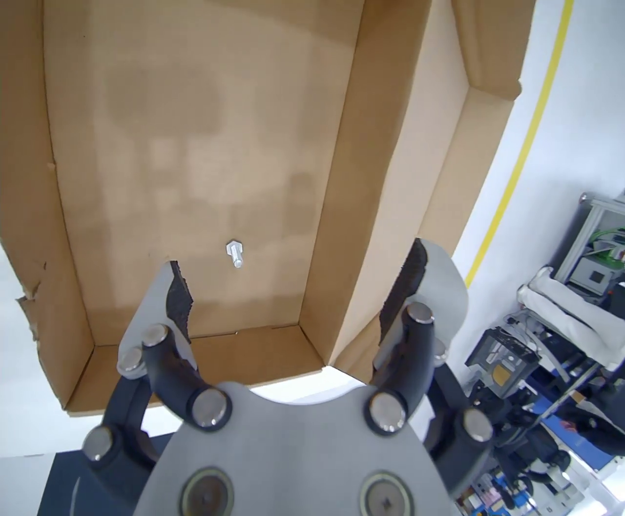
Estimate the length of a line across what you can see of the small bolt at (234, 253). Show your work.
Actual span ≈ 2.5 cm
Opposite edges: (234, 240), (234, 267)
Span in the image = 267 - 240 = 27 px
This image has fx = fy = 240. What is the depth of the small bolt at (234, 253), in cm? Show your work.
Distance from the camera = focal length × actual span / span in the image = 240 × 2.5 / 27 = 22.2 cm
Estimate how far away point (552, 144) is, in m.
1.37
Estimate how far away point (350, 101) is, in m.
0.19
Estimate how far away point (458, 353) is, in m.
2.23
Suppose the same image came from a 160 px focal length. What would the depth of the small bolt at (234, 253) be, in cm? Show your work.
Distance from the camera = focal length × actual span / span in the image = 160 × 2.5 / 27 = 14.8 cm
